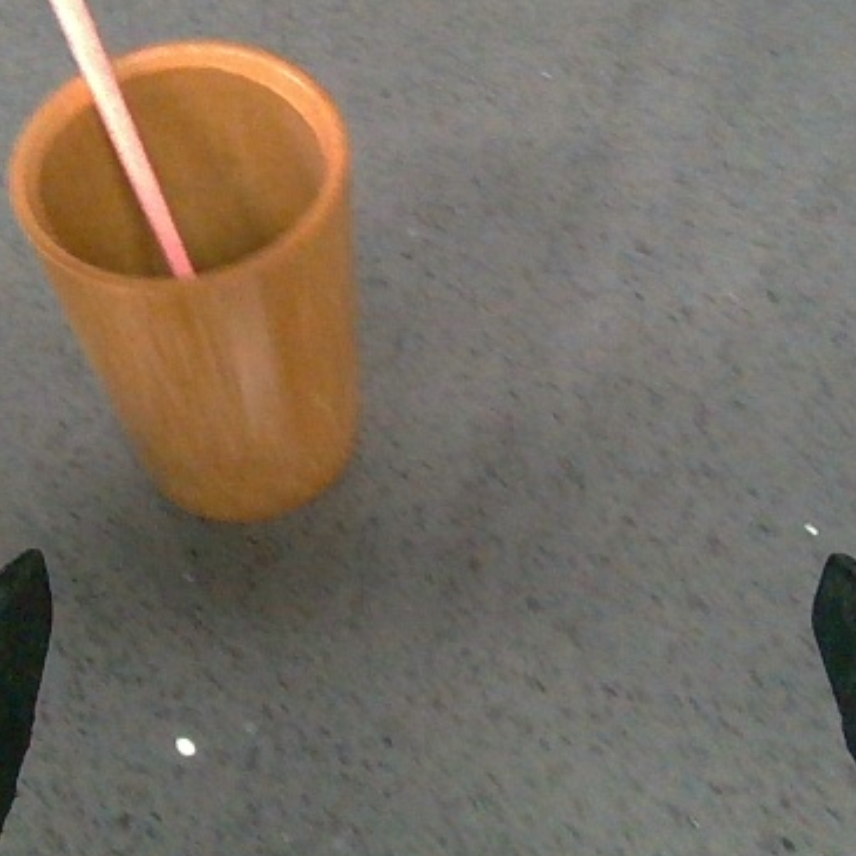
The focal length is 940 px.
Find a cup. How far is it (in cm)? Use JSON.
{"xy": [228, 362], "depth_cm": 21.6}
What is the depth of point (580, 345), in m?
0.336
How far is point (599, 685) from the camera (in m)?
0.275
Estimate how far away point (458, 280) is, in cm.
35.2
